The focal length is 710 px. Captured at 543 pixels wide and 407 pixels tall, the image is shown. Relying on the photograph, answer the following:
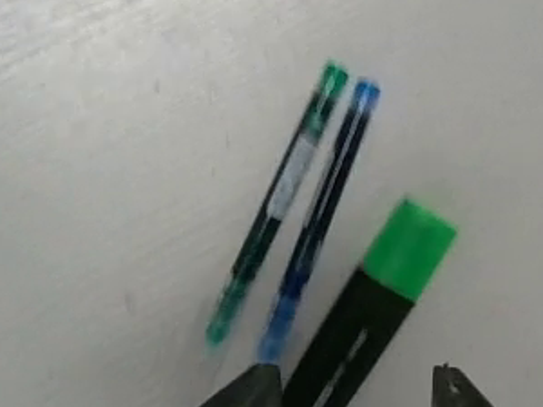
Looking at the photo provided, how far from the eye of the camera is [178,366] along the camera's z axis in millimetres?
276

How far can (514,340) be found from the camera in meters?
0.29

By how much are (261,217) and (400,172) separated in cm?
5.7

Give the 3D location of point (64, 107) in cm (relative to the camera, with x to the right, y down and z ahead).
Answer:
(-7.0, -3.2, 26.4)

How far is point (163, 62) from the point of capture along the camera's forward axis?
0.27 meters

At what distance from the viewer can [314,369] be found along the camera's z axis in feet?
0.88

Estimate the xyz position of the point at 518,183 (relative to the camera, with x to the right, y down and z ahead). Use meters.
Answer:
(0.100, -0.009, 0.280)

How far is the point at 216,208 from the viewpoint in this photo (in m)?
0.27

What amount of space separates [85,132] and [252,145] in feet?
0.19

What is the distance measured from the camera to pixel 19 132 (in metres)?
0.26

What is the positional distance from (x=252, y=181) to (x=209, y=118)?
27 millimetres

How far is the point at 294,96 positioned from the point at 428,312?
0.10 metres

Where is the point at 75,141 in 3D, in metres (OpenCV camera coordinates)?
(-0.067, -0.020, 0.266)

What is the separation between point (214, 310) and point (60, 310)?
5.5cm

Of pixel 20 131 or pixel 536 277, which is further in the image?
pixel 536 277

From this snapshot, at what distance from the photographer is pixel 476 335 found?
0.28 metres

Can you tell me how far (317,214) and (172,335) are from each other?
0.07 m

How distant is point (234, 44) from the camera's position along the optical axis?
267mm

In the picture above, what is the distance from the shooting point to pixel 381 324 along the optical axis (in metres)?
0.27
